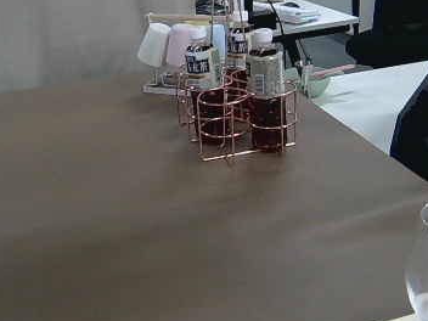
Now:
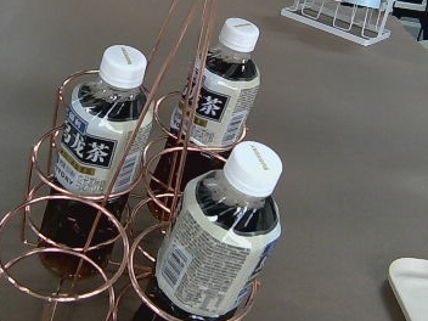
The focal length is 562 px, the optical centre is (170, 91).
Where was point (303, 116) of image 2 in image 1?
[183, 204]
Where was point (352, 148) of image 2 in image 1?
[237, 225]
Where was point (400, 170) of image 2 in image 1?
[287, 233]
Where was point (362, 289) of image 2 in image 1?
out of view
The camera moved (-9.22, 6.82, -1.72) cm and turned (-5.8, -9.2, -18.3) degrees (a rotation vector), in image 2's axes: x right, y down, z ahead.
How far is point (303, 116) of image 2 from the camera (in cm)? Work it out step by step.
Match in image 1: (183, 204)
Lens distortion: small
Without the rotation = (183, 204) rotated by (5.8, 9.2, 18.3) degrees = (245, 160)
Shift in x = 245 - 303 = -58 px
Pixels from centre = 245 - 170 = 75 px
Depth = (focal length * move right - pixels from centre * move ahead) / shift = (562 * (-9.22) - 75 * (-1.72)) / (-58) = (-5181.64 - (-129)) / (-58) = -5052.64 / (-58) = 87.1 cm
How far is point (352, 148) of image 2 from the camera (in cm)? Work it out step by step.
Match in image 1: (237, 225)
Lens distortion: small
Without the rotation = (237, 225) rotated by (5.8, 9.2, 18.3) degrees = (290, 198)
Shift in x = 290 - 352 = -62 px
Pixels from centre = 290 - 170 = 120 px
Depth = (focal length * move right - pixels from centre * move ahead) / shift = (562 * (-9.22) - 120 * (-1.72)) / (-62) = (-5181.64 - (-206.4)) / (-62) = -4975.24 / (-62) = 80.2 cm
